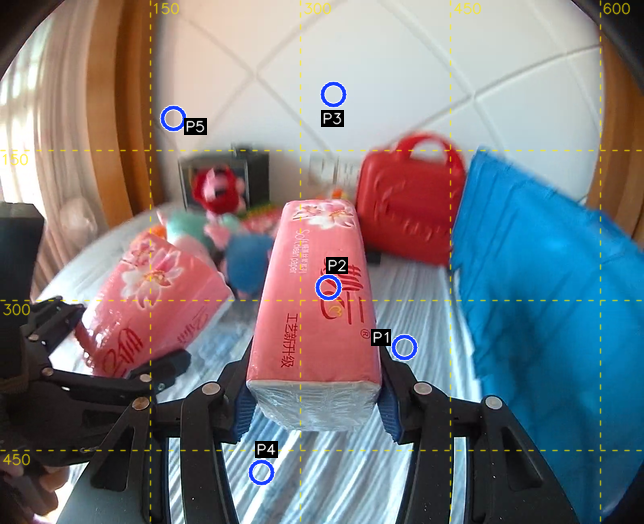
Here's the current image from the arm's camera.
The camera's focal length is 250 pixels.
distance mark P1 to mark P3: 606 mm.
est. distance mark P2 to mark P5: 965 mm.
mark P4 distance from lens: 216 mm.
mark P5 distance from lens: 666 mm.
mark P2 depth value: 100 mm.
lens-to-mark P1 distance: 374 mm.
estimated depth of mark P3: 521 mm.
